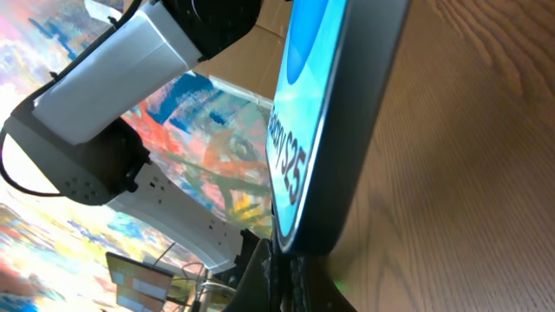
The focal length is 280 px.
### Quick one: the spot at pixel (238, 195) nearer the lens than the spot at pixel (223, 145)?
no

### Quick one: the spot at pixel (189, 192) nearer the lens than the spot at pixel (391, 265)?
no

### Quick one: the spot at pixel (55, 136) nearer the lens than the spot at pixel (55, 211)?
yes

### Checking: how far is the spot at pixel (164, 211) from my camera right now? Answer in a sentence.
Relative to the camera, the spot at pixel (164, 211) sits at a depth of 384 mm.

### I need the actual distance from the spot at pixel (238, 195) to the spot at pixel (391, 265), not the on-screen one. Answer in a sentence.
A string stretched from the spot at pixel (238, 195) to the spot at pixel (391, 265) would measure 993 mm.

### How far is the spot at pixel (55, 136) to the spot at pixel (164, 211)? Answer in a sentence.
The distance separating the spot at pixel (55, 136) and the spot at pixel (164, 211) is roughly 157 mm.

